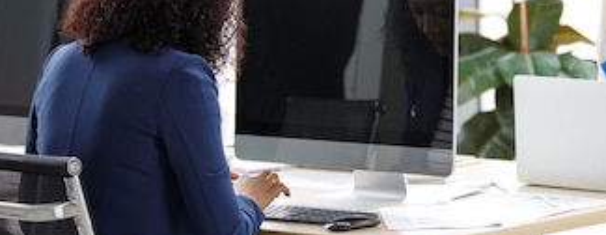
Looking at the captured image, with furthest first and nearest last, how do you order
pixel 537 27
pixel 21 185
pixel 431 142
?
pixel 537 27
pixel 431 142
pixel 21 185

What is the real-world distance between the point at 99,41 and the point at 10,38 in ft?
3.40

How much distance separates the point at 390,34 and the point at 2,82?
1.05 metres

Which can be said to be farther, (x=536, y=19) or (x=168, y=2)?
(x=536, y=19)

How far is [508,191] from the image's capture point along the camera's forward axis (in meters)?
3.76

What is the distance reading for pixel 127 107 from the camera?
3.21 metres

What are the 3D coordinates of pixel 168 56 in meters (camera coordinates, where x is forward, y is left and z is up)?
(3.25, 0.23, 0.11)

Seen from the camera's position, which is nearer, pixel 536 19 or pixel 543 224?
pixel 543 224

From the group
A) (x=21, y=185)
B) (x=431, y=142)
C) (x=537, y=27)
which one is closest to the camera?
(x=21, y=185)

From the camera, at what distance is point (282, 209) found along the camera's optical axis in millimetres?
3614

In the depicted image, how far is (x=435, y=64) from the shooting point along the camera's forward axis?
144 inches

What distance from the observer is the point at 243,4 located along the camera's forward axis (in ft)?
13.0

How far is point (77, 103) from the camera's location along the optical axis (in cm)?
328

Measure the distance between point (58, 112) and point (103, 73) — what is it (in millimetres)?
112

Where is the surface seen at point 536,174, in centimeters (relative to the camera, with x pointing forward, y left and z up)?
(378, -48, -12)

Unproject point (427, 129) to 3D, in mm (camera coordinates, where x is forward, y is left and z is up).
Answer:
(3684, -247, -24)

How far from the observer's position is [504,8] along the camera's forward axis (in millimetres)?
5871

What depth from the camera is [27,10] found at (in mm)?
4277

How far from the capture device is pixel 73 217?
3.04 m

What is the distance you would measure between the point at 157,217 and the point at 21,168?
31 centimetres

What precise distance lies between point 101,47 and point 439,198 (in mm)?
790

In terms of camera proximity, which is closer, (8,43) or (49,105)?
(49,105)

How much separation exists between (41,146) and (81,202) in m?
0.38
